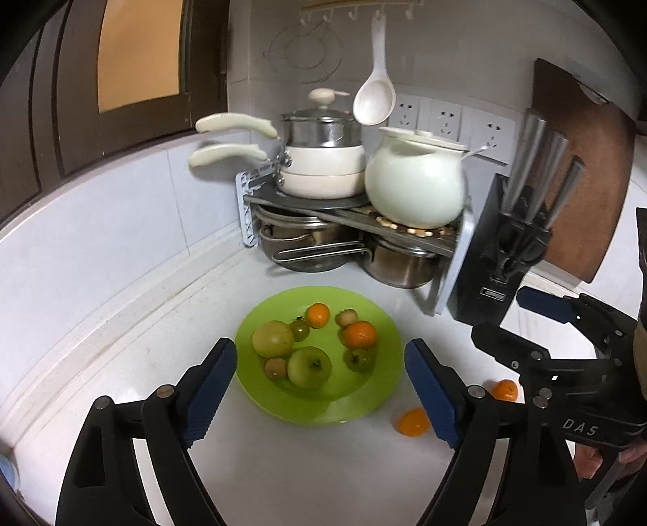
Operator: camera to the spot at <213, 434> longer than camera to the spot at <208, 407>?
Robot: Yes
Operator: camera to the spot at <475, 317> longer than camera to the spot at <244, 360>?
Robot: Yes
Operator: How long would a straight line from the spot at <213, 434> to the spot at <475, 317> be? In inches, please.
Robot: 16.0 inches
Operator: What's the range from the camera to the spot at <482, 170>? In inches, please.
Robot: 15.0 inches
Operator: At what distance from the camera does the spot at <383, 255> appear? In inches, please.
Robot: 16.0 inches
